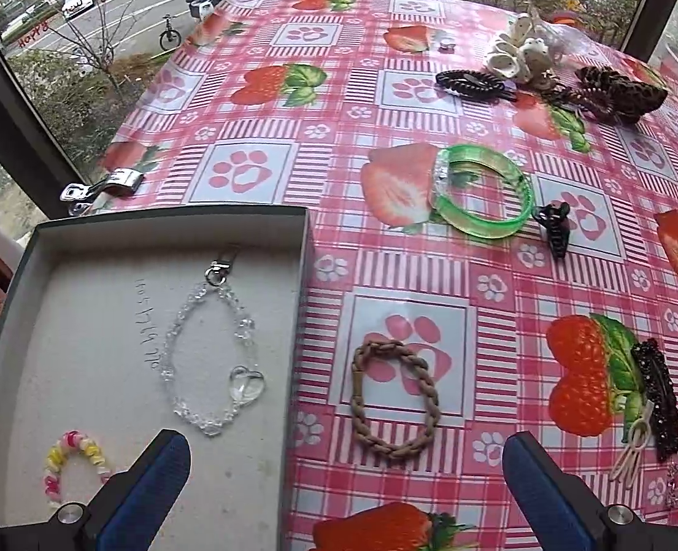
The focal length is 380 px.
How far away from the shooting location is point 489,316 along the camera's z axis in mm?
208

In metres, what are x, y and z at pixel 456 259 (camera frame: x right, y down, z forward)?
(0.072, -0.011, 0.226)

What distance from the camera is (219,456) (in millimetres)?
171

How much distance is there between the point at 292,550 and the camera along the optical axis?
0.494 ft

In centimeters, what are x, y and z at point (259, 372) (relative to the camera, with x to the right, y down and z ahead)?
(-4.2, 5.0, 19.2)

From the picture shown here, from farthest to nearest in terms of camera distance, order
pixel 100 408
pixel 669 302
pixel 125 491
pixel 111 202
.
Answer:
1. pixel 111 202
2. pixel 669 302
3. pixel 100 408
4. pixel 125 491

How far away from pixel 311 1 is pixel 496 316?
1.652ft

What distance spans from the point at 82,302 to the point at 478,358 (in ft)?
0.843

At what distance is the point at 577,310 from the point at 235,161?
0.865ft

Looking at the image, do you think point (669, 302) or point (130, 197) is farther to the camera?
point (130, 197)

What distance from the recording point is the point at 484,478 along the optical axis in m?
0.164

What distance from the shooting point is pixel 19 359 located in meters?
0.194

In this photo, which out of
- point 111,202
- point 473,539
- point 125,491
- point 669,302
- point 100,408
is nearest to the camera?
point 125,491

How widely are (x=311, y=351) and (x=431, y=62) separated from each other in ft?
1.054

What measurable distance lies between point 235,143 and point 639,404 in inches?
13.73

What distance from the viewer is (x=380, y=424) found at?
18.2 cm

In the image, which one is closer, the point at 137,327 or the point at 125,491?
the point at 125,491

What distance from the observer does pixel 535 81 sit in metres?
0.328

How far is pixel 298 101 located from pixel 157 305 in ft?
0.692

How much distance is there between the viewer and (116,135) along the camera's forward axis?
11.64 inches

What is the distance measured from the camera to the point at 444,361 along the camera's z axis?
0.196 m

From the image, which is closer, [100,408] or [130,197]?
[100,408]

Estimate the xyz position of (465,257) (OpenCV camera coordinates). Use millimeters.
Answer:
(78, -12, 226)
